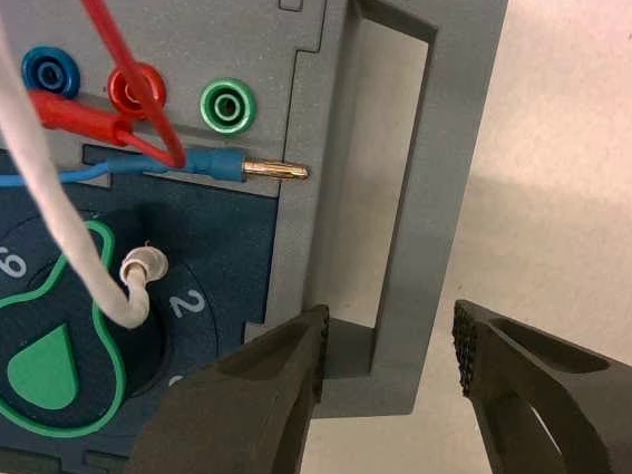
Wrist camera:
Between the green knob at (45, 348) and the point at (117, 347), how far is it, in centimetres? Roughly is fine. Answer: My estimate is 2 centimetres.
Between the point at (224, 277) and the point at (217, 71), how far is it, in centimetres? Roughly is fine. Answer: My estimate is 5 centimetres.
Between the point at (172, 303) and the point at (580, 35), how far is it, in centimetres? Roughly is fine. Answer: My estimate is 17 centimetres.
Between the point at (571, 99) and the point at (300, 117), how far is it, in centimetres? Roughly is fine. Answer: My estimate is 12 centimetres.
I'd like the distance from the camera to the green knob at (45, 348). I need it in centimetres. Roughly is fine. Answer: Estimated at 13 centimetres.
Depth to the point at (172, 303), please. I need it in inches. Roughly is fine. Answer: It's 5 inches away.
